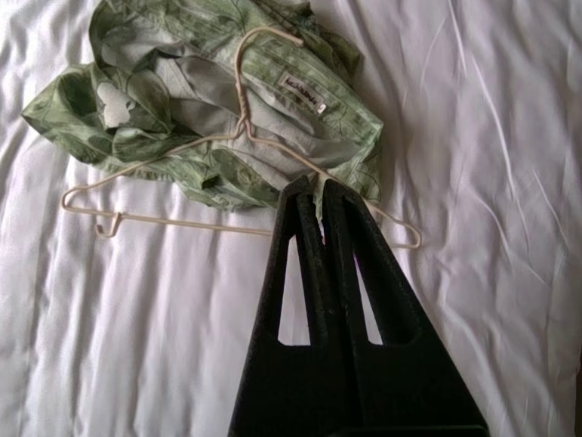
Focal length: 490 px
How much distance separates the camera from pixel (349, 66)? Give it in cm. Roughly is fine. Depth: 54 cm.
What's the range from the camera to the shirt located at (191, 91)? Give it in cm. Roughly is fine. It's 49 cm away.
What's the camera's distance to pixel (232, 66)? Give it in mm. That's 498 mm.
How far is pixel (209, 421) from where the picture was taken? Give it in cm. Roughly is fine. Depth: 55 cm.
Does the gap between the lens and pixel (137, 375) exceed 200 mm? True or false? True.
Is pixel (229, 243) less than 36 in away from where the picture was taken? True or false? True.
